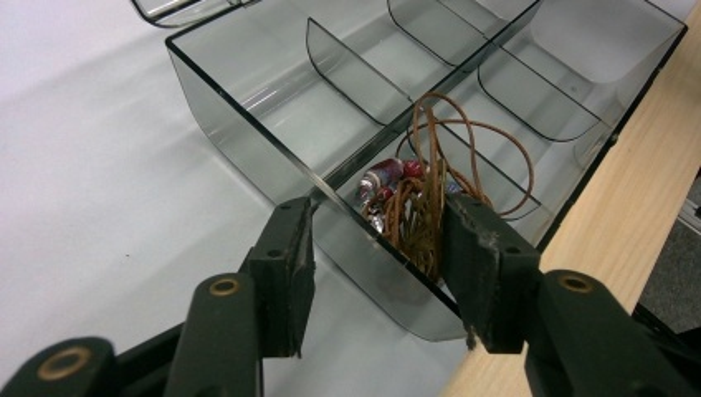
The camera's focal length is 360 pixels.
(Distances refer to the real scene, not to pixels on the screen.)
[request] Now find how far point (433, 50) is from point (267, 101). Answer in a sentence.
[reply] That's roughly 0.093 m.
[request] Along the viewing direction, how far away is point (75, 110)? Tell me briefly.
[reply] Close to 0.143 m.
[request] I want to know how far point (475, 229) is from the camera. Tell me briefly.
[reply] Approximately 0.077 m.
